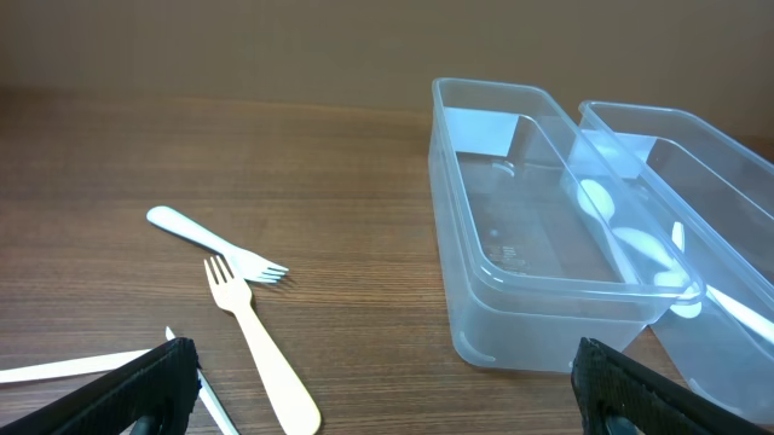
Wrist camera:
Q: Which has less clearance from the photo's bottom edge, the cream fork at (296, 411) or the white plastic fork at (259, 271)?
A: The cream fork.
Q: Viewing this photo on a small screen that starts at the top and scrolls down, which of the cream fork at (296, 411) or the white plastic fork at (259, 271) comes into view last?
A: The cream fork.
